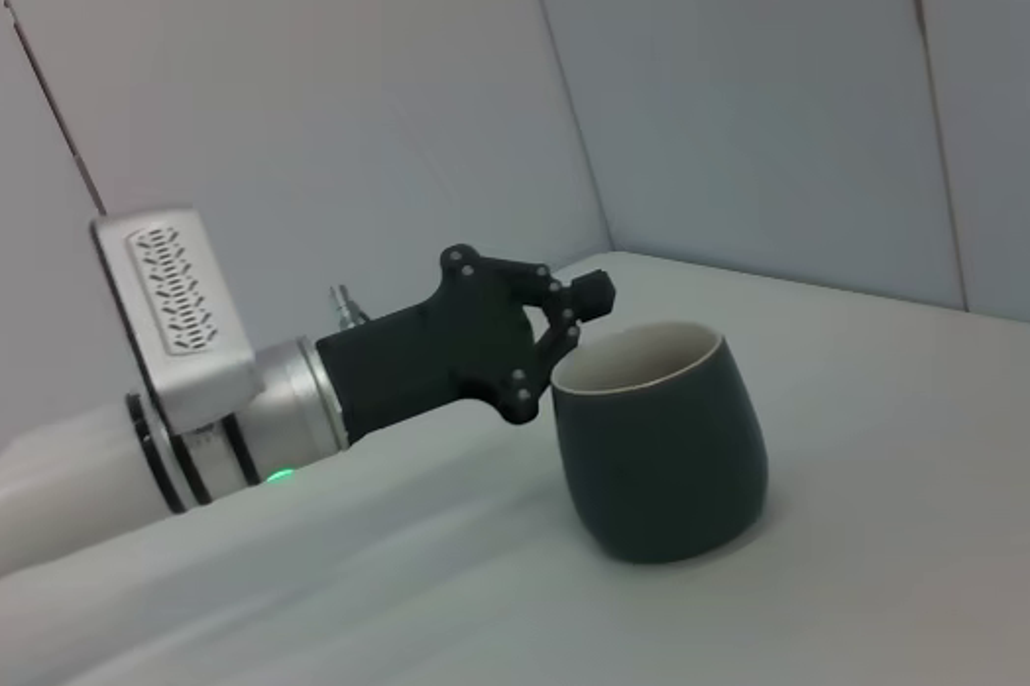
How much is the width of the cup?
roughly 89 millimeters
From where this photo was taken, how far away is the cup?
roughly 506 millimeters
